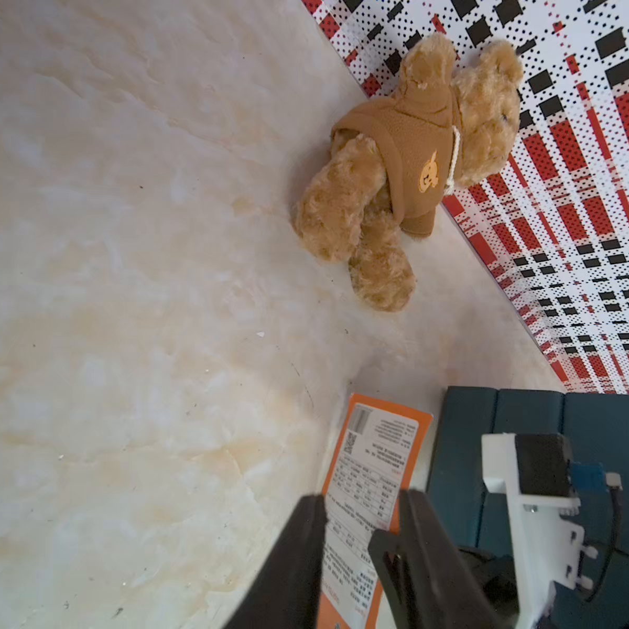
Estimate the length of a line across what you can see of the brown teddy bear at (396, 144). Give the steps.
True span ~ 13.9 cm
Edges: (349, 111), (455, 186)
Apparent span = sqrt((455 - 349)**2 + (186 - 111)**2) = 130 px
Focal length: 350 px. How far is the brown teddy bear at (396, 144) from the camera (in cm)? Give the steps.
Distance from the camera = focal length * true span / apparent span = 350 * 13.9 / 130 = 37.4 cm
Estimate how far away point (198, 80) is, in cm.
31.0
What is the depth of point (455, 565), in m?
0.066
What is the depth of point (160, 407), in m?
0.263
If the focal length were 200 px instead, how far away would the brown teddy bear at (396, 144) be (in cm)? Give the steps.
Distance from the camera = focal length * true span / apparent span = 200 * 13.9 / 130 = 21.4 cm
